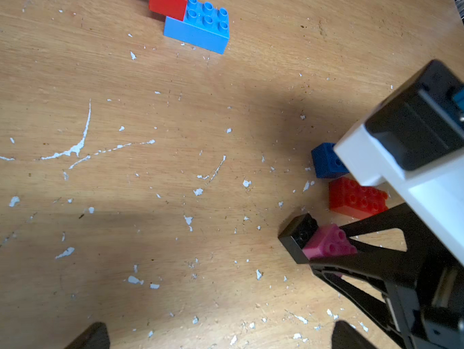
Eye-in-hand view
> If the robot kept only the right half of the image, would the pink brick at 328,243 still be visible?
yes
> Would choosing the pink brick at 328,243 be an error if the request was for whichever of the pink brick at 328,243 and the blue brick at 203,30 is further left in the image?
yes
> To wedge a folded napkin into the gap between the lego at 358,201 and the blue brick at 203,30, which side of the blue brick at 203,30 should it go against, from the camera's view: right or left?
right
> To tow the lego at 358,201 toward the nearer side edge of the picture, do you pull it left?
no
